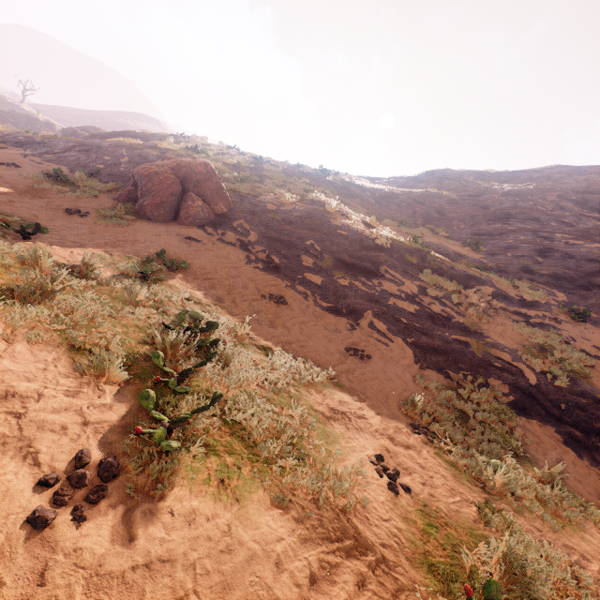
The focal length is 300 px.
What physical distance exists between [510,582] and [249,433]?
2736mm

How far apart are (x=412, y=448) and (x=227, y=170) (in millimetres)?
18360

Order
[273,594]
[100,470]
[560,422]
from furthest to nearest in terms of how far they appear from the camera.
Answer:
[560,422]
[100,470]
[273,594]

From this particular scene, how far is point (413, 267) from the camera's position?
11.9 metres

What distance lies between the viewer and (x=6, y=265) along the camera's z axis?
4.61 m

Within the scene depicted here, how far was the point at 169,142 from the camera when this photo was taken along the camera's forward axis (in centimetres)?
2166

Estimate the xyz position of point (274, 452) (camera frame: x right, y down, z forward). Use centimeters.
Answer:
(-26, 155, 306)

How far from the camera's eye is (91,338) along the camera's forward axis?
12.5ft

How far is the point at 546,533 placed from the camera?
3.71 m

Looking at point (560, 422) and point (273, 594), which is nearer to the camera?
point (273, 594)

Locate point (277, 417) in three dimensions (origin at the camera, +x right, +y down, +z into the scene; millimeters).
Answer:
(-284, 1454, 3707)

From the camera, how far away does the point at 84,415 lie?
265 centimetres

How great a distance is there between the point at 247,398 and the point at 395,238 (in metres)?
11.0

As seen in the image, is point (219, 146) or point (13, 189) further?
point (219, 146)

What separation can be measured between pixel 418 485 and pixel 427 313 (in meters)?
6.48

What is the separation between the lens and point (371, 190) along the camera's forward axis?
24.9 meters

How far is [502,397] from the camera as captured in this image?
698 cm

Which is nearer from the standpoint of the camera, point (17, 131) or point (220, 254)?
point (220, 254)

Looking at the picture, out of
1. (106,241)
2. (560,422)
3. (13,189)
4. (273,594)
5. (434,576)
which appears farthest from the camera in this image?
(13,189)

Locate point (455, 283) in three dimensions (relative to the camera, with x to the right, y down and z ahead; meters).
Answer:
(6.03, -0.64, 11.66)

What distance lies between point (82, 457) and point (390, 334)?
7360mm

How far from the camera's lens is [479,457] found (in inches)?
186

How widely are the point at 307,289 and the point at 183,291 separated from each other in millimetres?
3966
